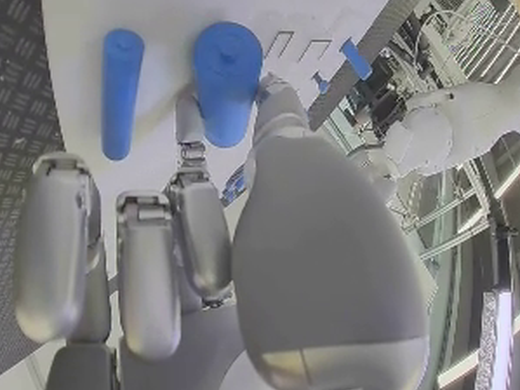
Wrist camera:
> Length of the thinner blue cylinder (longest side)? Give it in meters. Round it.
0.05 m
